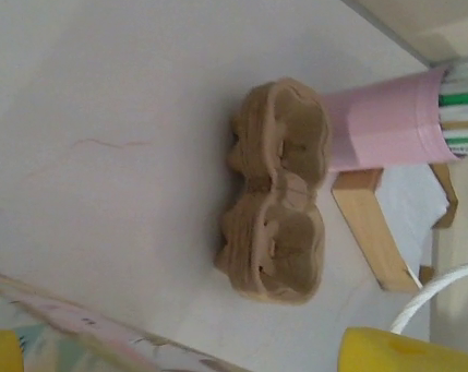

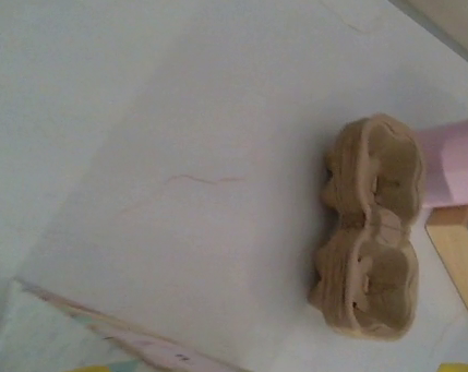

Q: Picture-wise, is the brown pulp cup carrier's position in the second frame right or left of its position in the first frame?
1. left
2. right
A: 2. right
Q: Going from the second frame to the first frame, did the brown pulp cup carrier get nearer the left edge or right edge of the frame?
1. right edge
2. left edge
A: 2. left edge
